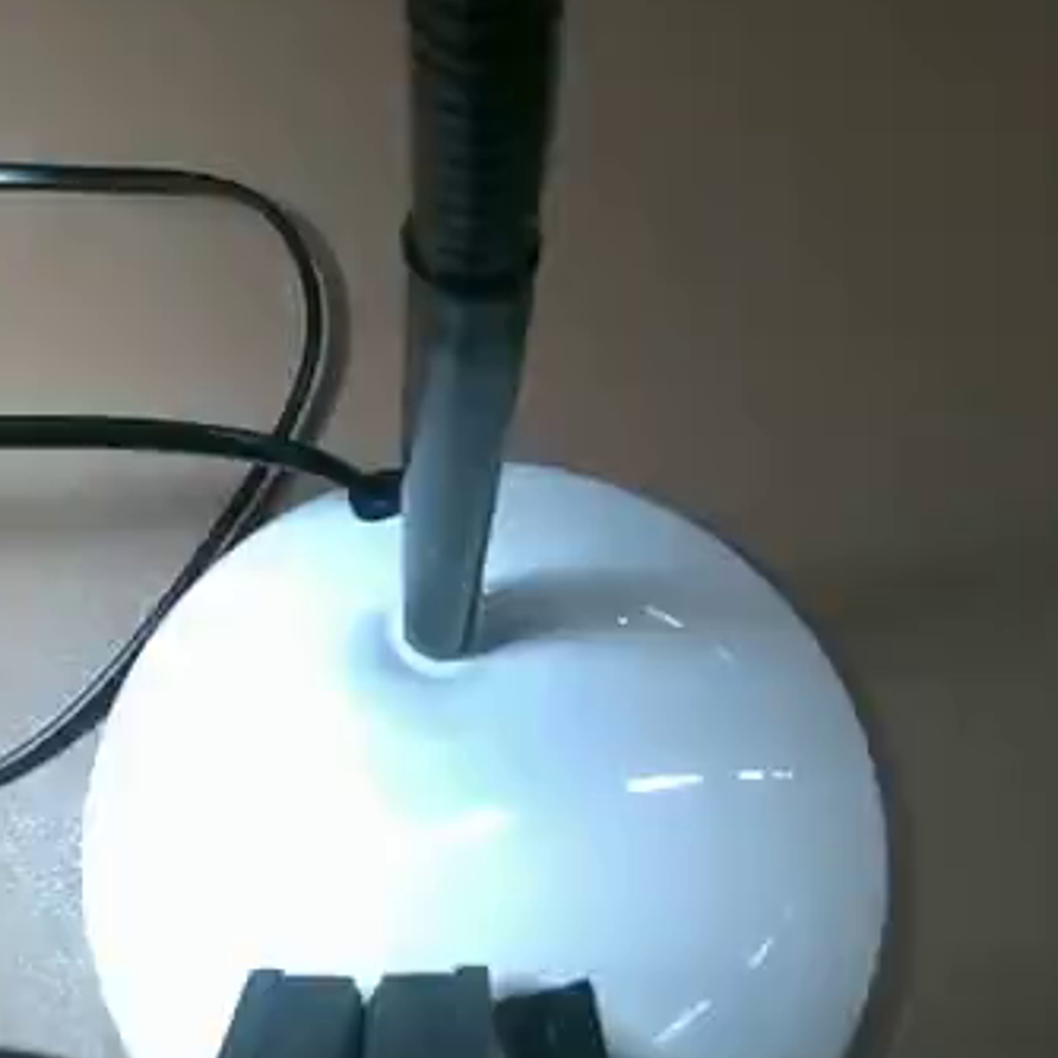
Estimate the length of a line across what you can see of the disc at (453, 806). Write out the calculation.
Actual span ≈ 13.9 cm
Edges: (102, 740), (886, 889)
Apparent span = sqrt((886 - 102)^2 + (889 - 740)^2) = 798 px
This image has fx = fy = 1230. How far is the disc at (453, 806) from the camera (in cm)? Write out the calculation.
Depth = focal length * actual span / apparent span = 1230 * 13.9 / 798 = 21.4 cm
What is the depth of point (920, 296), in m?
0.253
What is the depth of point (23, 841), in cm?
22.0
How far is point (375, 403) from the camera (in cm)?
24.6
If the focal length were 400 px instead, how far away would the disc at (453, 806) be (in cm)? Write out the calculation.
Depth = focal length * actual span / apparent span = 400 * 13.9 / 798 = 7.0 cm
